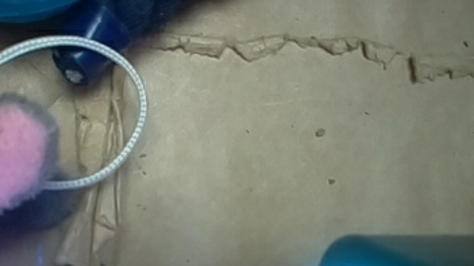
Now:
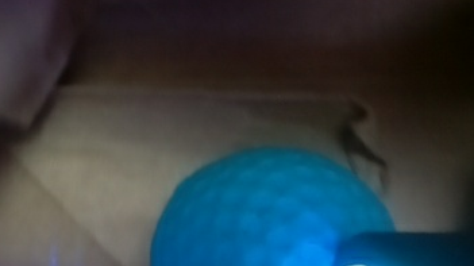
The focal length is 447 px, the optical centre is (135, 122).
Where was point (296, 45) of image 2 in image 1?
out of view
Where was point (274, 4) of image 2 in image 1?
out of view
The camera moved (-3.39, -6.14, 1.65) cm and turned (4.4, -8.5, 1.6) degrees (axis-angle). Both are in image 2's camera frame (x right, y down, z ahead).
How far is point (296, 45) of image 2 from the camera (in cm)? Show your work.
In image 1: out of view, so can't triangulate
Depth by eye ≈ 9.8 cm
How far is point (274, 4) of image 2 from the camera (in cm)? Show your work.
In image 1: out of view, so can't triangulate
Depth by eye ≈ 9.5 cm
